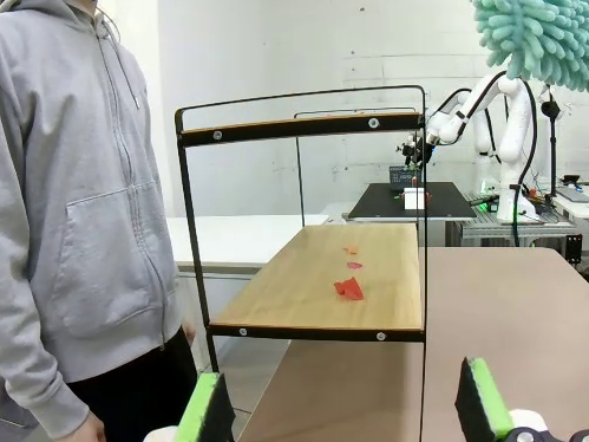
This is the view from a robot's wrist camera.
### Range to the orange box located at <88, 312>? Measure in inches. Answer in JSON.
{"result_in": null}

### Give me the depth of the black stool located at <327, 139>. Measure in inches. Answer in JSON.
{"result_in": null}

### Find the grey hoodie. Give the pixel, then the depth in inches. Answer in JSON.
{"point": [61, 195], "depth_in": 20.0}

